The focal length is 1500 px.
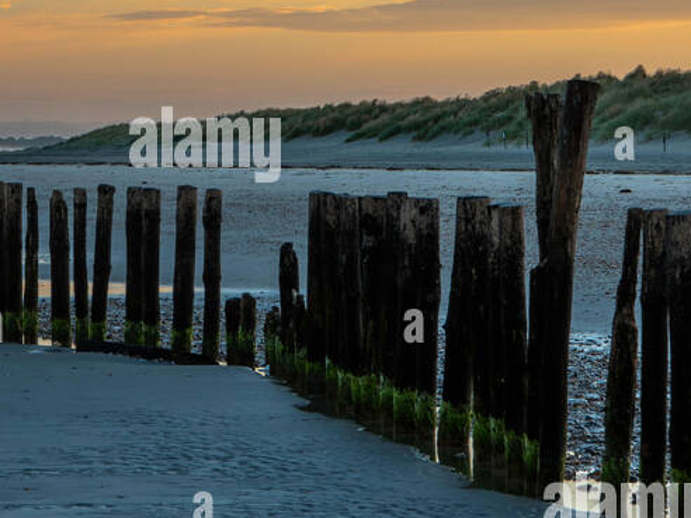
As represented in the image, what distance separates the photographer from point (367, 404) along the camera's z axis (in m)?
11.4

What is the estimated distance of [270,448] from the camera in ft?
33.3

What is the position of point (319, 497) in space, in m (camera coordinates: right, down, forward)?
(-0.15, 1.37, 8.69)

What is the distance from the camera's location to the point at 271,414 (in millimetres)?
11455

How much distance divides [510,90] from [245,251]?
180 ft

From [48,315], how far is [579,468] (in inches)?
372

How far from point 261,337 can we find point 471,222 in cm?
564

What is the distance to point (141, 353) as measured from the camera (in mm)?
14361

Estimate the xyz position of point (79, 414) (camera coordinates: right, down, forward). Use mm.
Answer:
(-1981, 1163, 11093)

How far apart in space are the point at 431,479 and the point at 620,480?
126 centimetres

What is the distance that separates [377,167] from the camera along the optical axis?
61802 mm

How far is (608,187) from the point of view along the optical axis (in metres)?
38.6

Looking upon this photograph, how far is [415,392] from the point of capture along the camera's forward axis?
10903 millimetres

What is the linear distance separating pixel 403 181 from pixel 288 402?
3659 centimetres

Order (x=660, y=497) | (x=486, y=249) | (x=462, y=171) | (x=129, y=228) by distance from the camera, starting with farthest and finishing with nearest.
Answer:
(x=462, y=171)
(x=129, y=228)
(x=486, y=249)
(x=660, y=497)

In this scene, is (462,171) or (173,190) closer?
(173,190)

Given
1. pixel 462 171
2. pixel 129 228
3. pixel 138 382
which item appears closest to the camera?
pixel 138 382

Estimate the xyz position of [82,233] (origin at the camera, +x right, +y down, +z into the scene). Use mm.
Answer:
(-2819, -268, 15915)

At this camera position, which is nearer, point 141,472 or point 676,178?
point 141,472

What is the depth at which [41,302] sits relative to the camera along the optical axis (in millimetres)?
19537

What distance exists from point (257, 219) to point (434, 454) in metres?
23.2

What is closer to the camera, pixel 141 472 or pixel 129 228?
pixel 141 472

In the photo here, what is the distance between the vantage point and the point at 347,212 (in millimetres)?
12323
